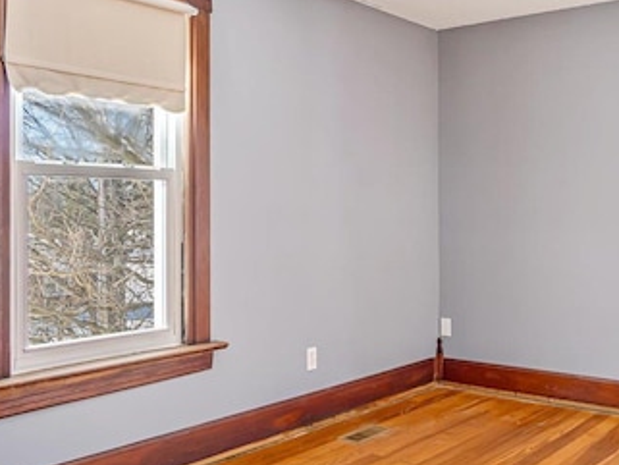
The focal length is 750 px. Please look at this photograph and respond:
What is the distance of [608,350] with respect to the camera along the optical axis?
4.29 meters

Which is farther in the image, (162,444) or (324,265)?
(324,265)

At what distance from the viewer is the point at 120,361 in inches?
127

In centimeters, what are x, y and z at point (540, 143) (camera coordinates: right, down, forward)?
(145, -55, 455)

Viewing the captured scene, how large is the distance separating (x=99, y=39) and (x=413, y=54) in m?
2.33

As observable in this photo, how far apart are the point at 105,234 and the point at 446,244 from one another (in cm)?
251

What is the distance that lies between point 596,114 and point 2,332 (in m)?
3.35

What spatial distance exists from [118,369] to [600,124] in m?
2.99

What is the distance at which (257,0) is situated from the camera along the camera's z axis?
12.5 ft

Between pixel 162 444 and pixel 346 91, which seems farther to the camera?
pixel 346 91

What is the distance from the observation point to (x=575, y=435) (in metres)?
3.84

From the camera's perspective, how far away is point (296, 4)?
13.2 feet

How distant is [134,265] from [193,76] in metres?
0.90

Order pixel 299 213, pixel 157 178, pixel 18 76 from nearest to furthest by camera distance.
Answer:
1. pixel 18 76
2. pixel 157 178
3. pixel 299 213

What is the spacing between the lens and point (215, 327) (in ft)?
11.9

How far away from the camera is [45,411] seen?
118 inches

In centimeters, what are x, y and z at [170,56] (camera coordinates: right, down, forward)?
(-61, -79, 340)

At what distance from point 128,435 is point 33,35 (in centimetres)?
167

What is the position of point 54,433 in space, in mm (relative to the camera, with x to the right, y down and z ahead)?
(-980, 777, 3028)

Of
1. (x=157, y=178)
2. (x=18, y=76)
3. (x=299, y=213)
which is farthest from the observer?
(x=299, y=213)

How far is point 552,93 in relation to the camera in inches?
177

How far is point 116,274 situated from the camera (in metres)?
3.34
